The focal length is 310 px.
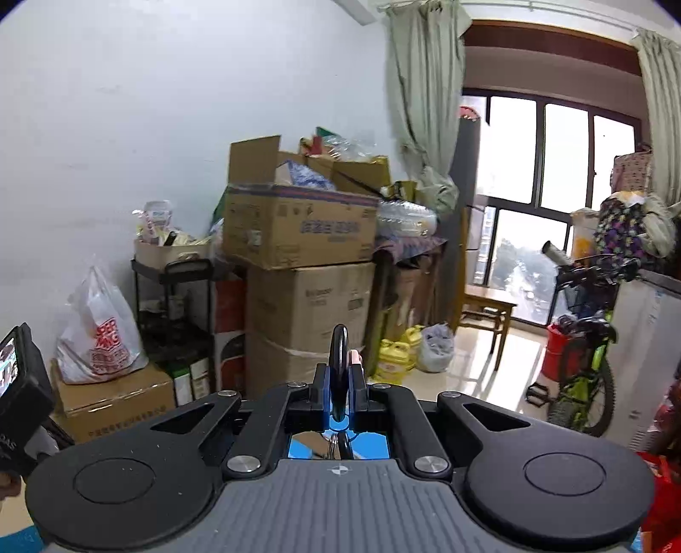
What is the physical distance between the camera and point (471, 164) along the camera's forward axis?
1.983 meters

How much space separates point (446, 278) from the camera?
6.765 feet

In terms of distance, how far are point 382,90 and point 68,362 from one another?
7.788ft

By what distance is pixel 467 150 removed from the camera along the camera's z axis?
1974 mm

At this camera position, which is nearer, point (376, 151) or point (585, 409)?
point (585, 409)

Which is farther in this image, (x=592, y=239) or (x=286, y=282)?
(x=592, y=239)

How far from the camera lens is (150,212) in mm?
907

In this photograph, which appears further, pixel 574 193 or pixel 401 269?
pixel 574 193

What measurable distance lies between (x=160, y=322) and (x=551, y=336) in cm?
214.5

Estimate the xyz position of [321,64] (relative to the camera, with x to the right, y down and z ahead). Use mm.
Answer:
(-109, -1428, 1540)

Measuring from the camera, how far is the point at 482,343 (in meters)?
2.273

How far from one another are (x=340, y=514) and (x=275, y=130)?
174.8cm

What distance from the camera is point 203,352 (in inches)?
43.14

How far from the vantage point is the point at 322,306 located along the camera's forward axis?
1040 millimetres

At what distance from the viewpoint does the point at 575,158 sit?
2136 mm

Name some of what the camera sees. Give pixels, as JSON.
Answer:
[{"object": "bicycle", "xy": [583, 366]}]

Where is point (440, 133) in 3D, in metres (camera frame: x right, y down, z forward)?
(0.609, -1.008, 1.661)

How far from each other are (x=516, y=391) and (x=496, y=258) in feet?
5.244
